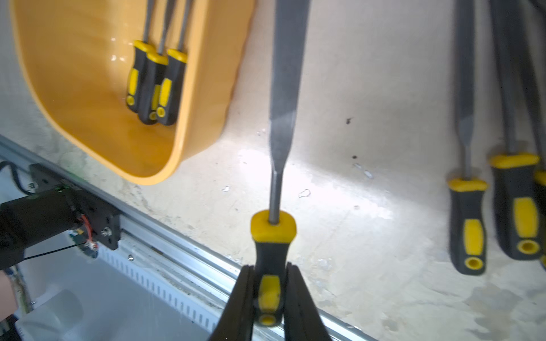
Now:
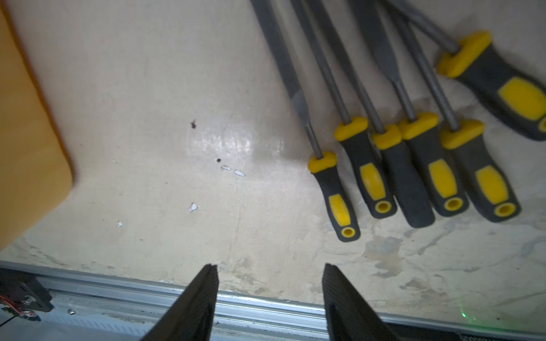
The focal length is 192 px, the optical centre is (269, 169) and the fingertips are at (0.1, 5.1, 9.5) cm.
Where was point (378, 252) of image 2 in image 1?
[485, 304]
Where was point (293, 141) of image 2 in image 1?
[438, 159]
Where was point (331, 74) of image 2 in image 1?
[513, 108]
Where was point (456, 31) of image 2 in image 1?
out of view
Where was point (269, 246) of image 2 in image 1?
[361, 256]
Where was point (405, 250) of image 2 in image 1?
[521, 312]
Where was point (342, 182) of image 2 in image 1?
[482, 209]
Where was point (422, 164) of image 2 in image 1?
out of view
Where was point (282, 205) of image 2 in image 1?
[396, 218]
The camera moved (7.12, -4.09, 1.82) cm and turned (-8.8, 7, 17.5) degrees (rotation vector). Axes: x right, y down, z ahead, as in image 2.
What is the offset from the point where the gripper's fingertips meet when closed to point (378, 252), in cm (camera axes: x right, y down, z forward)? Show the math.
Same point in image 1: (485, 304)
Lens distortion: small
Without the rotation = (485, 304) rotated by (8.8, -7, -17.5) degrees = (448, 198)
Disparity in x = 448 - 378 = 70 px
Pixels from centre = 448 - 269 = 179 px
Depth = (focal length · move right - pixels from centre · move ahead) / disparity = (192 · 7.12 - 179 · 1.82) / 70 = (1367.04 - 325.78) / 70 = 1041.26 / 70 = 14.9 cm
Right of the camera ≈ 8.5 cm
Down from the camera ≈ 6.0 cm
Offset = (right, down, depth) - fingertips = (8.5, 6.0, 14.9) - (0.1, 5.1, 9.5) = (8.4, 0.9, 5.4) cm
Between the fingers? no
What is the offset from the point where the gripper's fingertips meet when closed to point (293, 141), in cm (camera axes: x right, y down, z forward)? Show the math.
Same point in image 1: (438, 159)
Lens distortion: small
Without the rotation = (438, 159) rotated by (8.8, -7, -17.5) degrees = (392, 87)
Disparity in x = 392 - 293 = 99 px
Pixels from centre = 392 - 269 = 123 px
Depth = (focal length · move right - pixels from centre · move ahead) / disparity = (192 · 7.12 - 123 · 1.82) / 99 = (1367.04 - 223.86) / 99 = 1143.18 / 99 = 11.5 cm
Right of the camera ≈ 1.4 cm
Down from the camera ≈ -1.5 cm
Offset = (right, down, depth) - fingertips = (1.4, -1.5, 11.5) - (0.1, 5.1, 9.5) = (1.3, -6.6, 2.0) cm
Between the fingers? no
